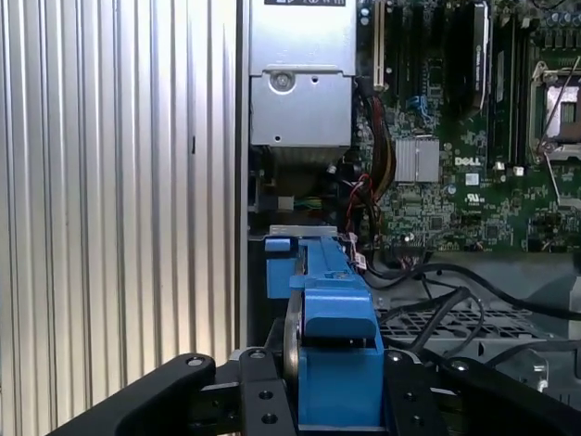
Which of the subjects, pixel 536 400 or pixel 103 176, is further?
pixel 103 176

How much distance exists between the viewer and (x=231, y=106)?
1.291ft

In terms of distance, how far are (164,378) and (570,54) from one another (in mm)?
464

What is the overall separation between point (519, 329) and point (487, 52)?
9.40 inches

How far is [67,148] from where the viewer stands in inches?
15.39

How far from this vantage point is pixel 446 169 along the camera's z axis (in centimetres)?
37.3

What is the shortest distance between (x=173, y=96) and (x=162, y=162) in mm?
71

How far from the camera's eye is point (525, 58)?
0.361 m

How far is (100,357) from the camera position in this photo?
0.395 metres

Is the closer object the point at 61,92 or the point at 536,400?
the point at 536,400

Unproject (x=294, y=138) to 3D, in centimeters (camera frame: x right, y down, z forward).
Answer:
(0.2, -4.9, 22.9)

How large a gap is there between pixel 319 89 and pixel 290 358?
17.1cm

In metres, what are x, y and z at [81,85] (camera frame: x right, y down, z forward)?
(-0.225, -0.142, 0.391)

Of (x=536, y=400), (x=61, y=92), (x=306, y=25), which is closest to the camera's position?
(x=536, y=400)

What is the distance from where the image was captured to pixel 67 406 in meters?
0.395

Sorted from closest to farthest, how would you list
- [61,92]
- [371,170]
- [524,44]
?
1. [371,170]
2. [524,44]
3. [61,92]

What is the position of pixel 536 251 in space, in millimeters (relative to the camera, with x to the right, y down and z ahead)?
(254, 35, 375)

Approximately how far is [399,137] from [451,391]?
30.2 cm

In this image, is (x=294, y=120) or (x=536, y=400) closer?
(x=536, y=400)

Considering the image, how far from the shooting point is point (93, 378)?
39.5cm

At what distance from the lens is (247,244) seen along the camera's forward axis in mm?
240

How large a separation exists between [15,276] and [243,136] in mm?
344

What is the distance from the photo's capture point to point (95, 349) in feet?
1.293
